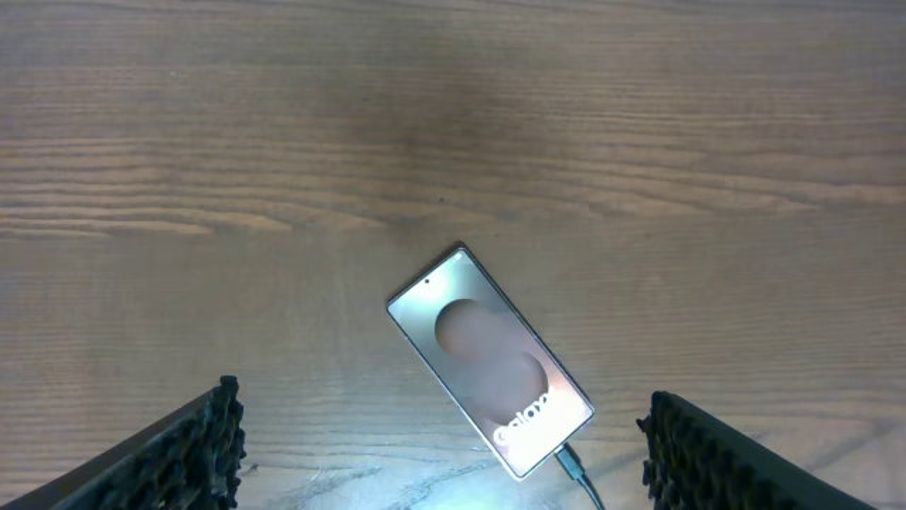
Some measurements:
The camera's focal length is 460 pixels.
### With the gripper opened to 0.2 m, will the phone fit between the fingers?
Yes.

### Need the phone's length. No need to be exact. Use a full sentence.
The physical length of the phone comes to roughly 0.16 m.

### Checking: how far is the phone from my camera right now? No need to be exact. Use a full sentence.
The range from the camera to the phone is 0.34 m.

